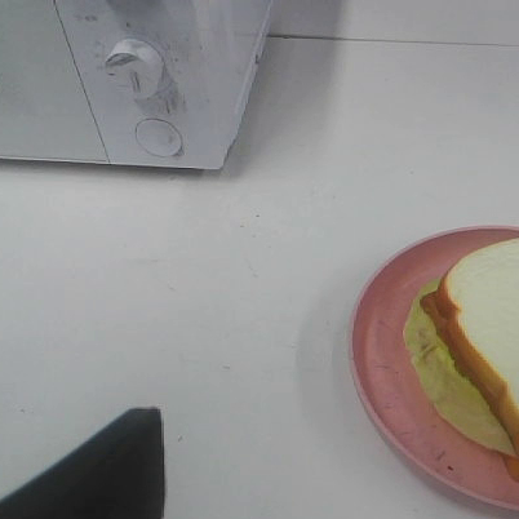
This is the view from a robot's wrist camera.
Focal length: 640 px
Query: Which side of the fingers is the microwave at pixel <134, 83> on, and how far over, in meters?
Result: left: 0.143 m
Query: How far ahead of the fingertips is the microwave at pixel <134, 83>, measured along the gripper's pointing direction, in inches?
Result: 14.6 in
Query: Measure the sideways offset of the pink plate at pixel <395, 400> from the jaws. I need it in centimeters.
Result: right: 3.1 cm
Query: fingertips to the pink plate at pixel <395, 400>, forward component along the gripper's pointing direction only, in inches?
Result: 9.6 in
